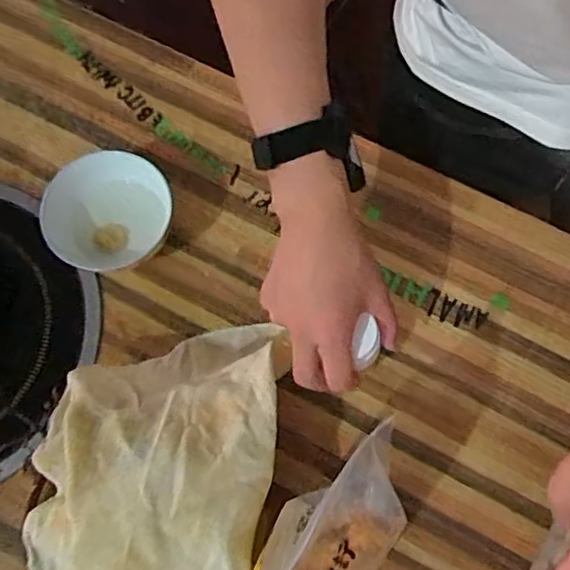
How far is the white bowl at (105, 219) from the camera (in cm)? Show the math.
Endpoints: (38, 211), (173, 211)
Real size: about 12.5 cm
Size in the image = 173 - 38 = 135 px
Focal length: about 600 px
Distance from the camera = focal length * real size / size in the image = 600 * 12.5 / 135 = 55.6 cm
